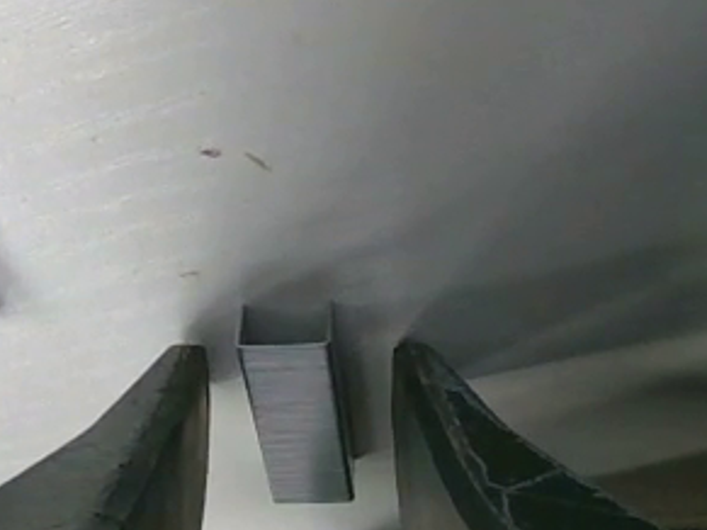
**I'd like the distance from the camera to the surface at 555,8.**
112mm

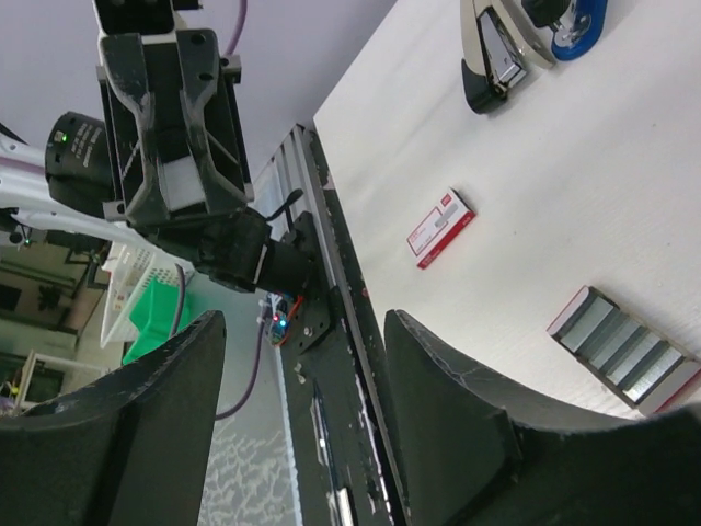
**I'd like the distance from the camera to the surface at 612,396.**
288mm

